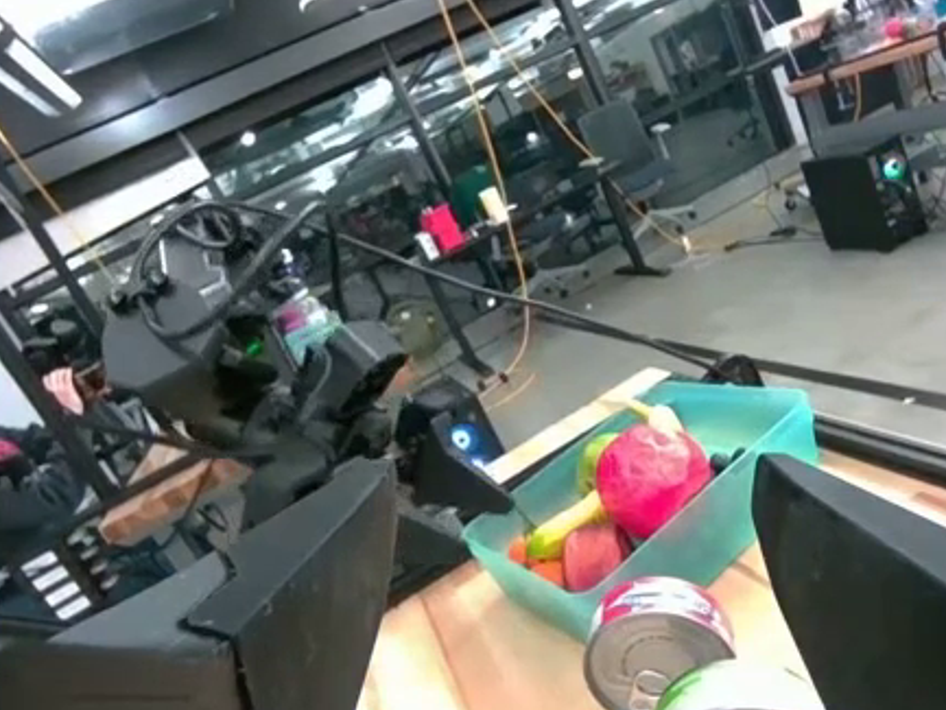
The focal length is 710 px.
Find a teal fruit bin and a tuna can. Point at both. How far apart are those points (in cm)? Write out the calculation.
Teal fruit bin: at (704, 542), depth ≈ 49.3 cm
Tuna can: at (660, 630), depth ≈ 37.9 cm
Difference across the image ≈ 5.6 cm
Depth difference = 49.3 − 37.9 = 11.4 cm
Straight-line distance = √(difference across the image² + depth difference²) = √(5.6² + 11.4²) = 12.7 cm
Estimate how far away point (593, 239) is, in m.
4.96
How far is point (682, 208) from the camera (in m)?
5.11
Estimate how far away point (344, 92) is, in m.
4.60
